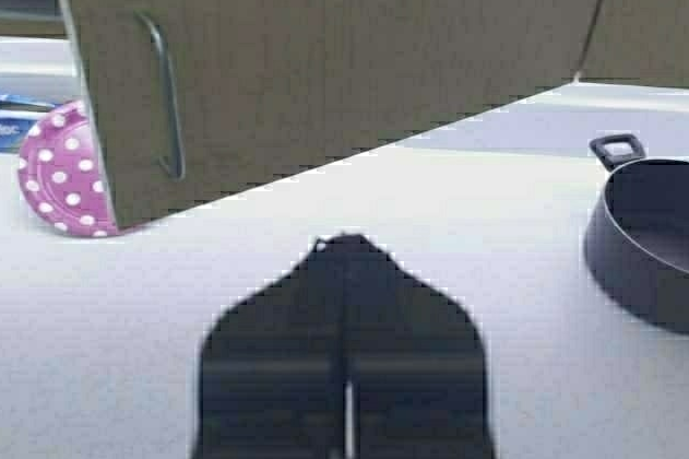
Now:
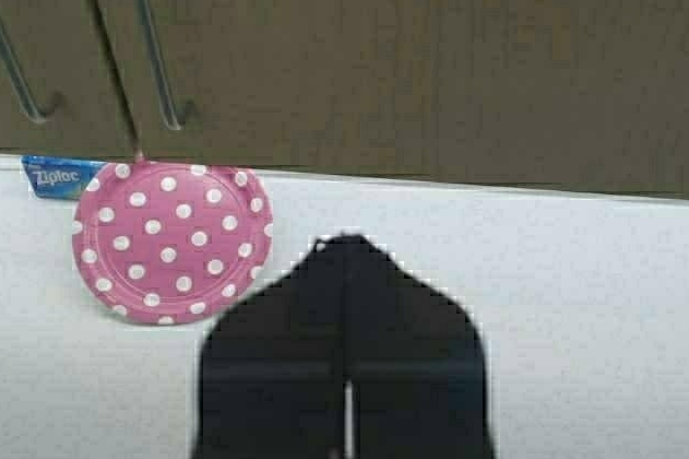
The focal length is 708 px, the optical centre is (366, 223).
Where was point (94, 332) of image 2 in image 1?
[38, 245]
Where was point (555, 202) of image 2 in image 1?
[411, 151]
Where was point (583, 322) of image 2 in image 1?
[432, 228]
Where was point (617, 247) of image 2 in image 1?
[459, 180]
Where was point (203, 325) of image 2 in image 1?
[130, 237]
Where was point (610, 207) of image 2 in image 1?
[454, 153]
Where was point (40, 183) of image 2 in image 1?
out of view
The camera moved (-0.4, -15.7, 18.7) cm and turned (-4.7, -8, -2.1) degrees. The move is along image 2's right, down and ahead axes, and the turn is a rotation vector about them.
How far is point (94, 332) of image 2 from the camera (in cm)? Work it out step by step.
Match in image 1: (38, 245)
Lens distortion: small
Corrected for the turn = (38, 245) rotated by (4.7, 8, 2.1) degrees = (152, 177)
Parallax in y = 177 - 332 = -155 px
Pixels from centre = 177 - 223 = -46 px
Depth = (focal length * move down - pixels from centre * move ahead) / parallax = (708 * (-15.7) - (-46) * 18.7) / (-155) = (-11115.6 - (-860.2)) / (-155) = -10255.4 / (-155) = 66.2 cm
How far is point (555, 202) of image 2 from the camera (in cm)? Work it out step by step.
Match in image 1: (411, 151)
Lens distortion: small
Corrected for the turn = (411, 151) rotated by (4.7, 8, 2.1) degrees = (517, 93)
Parallax in y = 93 - 202 = -109 px
Pixels from centre = 93 - 223 = -130 px
Depth = (focal length * move down - pixels from centre * move ahead) / parallax = (708 * (-15.7) - (-130) * 18.7) / (-109) = (-11115.6 - (-2431)) / (-109) = -8684.6 / (-109) = 79.7 cm
